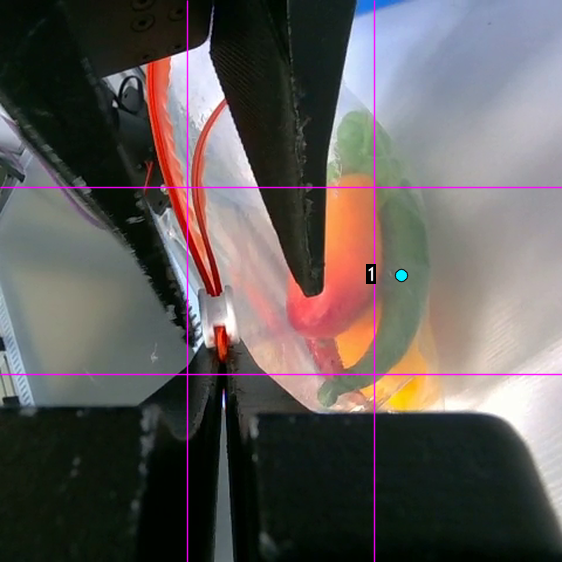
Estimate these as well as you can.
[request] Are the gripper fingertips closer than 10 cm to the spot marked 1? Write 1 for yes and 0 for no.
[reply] 0
